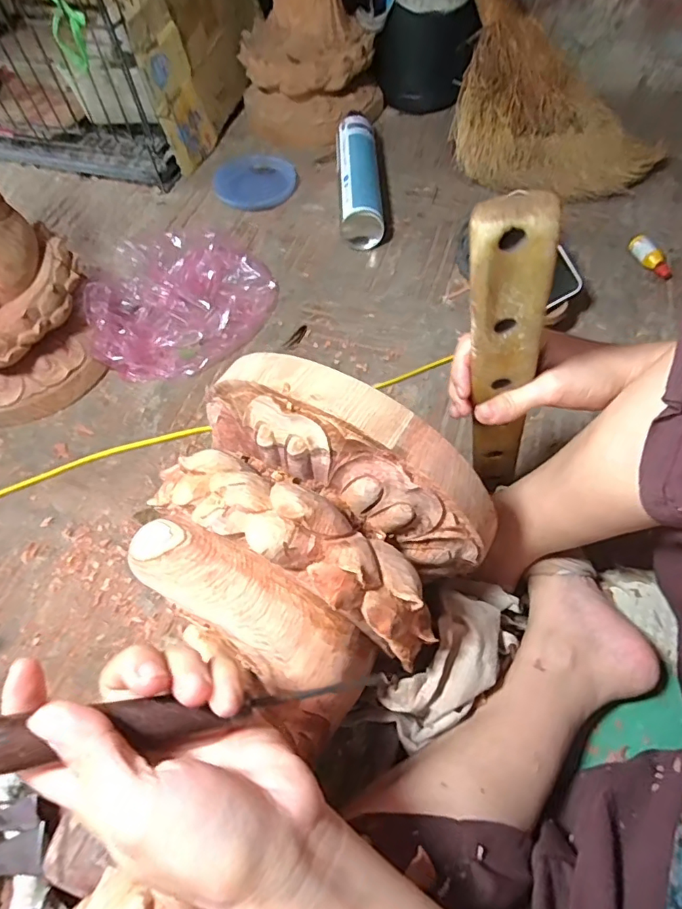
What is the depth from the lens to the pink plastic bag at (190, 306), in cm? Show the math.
Edges: (81, 297), (277, 297)
Real span parallel to the image plane ~ 26.7 cm
Span in the image = 277 - 81 = 196 px
Focal length ~ 500 px
Depth = focal length * real span / span in the image = 500 * 26.7 / 196 = 68.1 cm
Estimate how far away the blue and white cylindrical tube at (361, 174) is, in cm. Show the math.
Edges: (354, 114), (364, 251)
Real span parallel to the image plane ~ 21.8 cm
Span in the image = sqrt((364 - 354)**2 + (251 - 114)**2) = 137 px
Depth = focal length * real span / span in the image = 500 * 21.8 / 137 = 79.6 cm
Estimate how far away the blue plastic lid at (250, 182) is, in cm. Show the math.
Edges: (213, 182), (297, 182)
Real span parallel to the image plane ~ 14.2 cm
Span in the image = 297 - 213 = 84 px
Depth = focal length * real span / span in the image = 500 * 14.2 / 84 = 84.5 cm
